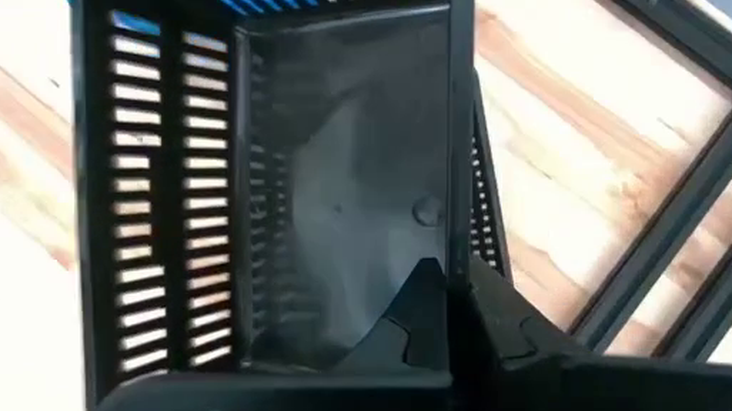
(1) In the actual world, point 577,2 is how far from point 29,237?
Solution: 44.3 centimetres
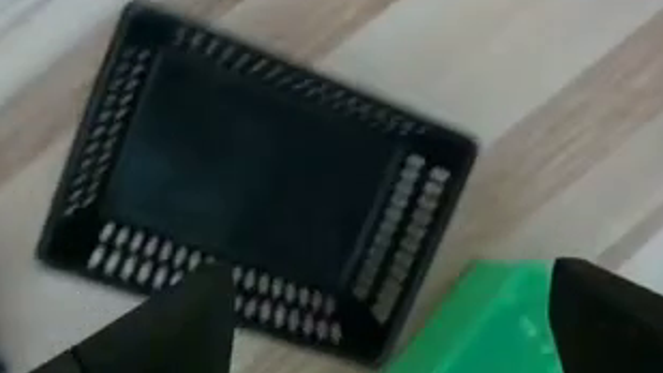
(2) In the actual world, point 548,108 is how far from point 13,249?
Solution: 27.5 centimetres
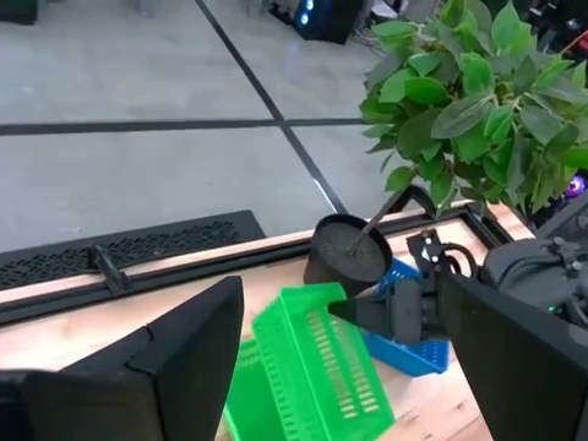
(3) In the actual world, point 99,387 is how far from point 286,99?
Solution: 276.0 centimetres
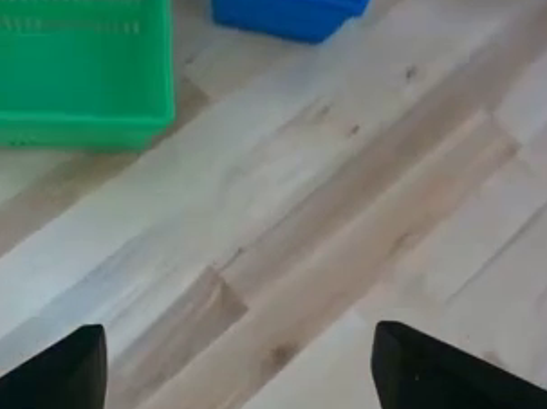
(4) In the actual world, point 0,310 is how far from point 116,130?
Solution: 13.8 centimetres
